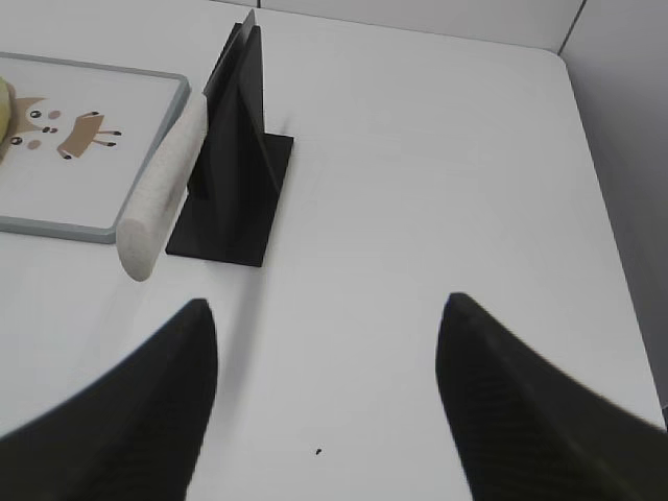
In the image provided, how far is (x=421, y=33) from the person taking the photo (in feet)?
2.120

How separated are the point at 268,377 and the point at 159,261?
5.18 inches

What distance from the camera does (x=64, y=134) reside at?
0.476m

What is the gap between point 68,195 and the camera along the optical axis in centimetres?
43.3

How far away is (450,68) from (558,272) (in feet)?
0.950

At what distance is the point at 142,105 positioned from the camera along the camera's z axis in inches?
20.04

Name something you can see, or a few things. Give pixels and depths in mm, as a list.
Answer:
- handle (162,192): 259 mm

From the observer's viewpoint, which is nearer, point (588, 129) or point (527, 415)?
point (527, 415)

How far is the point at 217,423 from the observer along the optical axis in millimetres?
334

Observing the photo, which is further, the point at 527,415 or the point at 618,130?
the point at 618,130

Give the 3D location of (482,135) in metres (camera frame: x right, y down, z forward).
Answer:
(0.152, -0.100, 0.534)

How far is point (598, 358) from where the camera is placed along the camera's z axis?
1.264ft

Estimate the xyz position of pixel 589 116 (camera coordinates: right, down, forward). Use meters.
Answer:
(0.310, -0.141, 0.633)

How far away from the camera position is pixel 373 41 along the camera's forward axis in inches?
24.66

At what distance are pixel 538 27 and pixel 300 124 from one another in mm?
337

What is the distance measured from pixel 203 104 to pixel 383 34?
0.391 metres

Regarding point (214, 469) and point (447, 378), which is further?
point (214, 469)

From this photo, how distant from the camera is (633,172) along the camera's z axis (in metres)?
0.586
